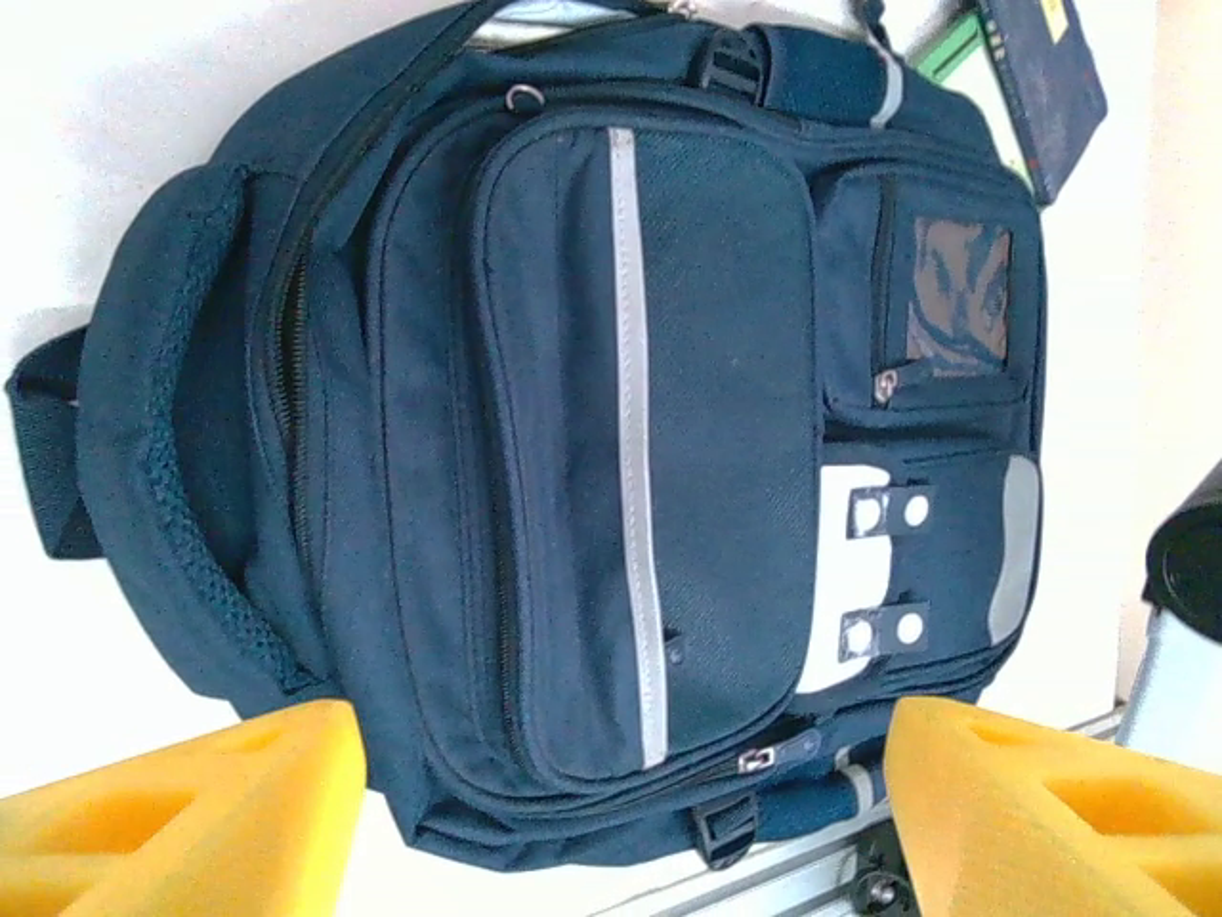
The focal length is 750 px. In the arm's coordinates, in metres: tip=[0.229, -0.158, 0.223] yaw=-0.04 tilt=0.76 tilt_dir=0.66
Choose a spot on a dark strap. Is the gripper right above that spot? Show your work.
Dark strap: pixel (41, 386)
Going straight down, the gripper lands at: (337, 582)
Gap right in the picture: about -0.067 m
Gap up in the picture: about 0.055 m
Picture right, in the arm's axes = (cos(yaw), sin(yaw)) = (cos(-0.04), sin(-0.04)) = (0.999, -0.040)
Picture up, in the arm's axes = (-sin(yaw), cos(yaw)) = (0.040, 0.999)
Move = gap right * picture right + gap up * picture up = -0.067 * (0.999, -0.040) + 0.055 * (0.040, 0.999) = (-0.065, 0.058) m
Target = tip + move = (0.229, -0.158) + (-0.065, 0.058) = (0.164, -0.100) m
Length of the move = sqrt((-0.065)^2 + 0.058^2) = 0.087 m
Lined up (within 0.02 m)? 0.087 >= 0.02, so no
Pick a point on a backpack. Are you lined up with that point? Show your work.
Backpack: pixel (558, 402)
Going straight down, the gripper lands at: (337, 582)
Gap right in the picture: about 0.067 m
Gap up in the picture: about 0.051 m
Picture right, in the arm's axes = (cos(yaw), sin(yaw)) = (cos(-0.04), sin(-0.04)) = (0.999, -0.040)
Picture up, in the arm's axes = (-sin(yaw), cos(yaw)) = (0.040, 0.999)
Move = gap right * picture right + gap up * picture up = 0.067 * (0.999, -0.040) + 0.051 * (0.040, 0.999) = (0.069, 0.048) m
Target = tip + move = (0.229, -0.158) + (0.069, 0.048) = (0.298, -0.110) m
Length of the move = sqrt(0.069^2 + 0.048^2) = 0.084 m
Lined up (within 0.02 m)? 0.084 >= 0.02, so no
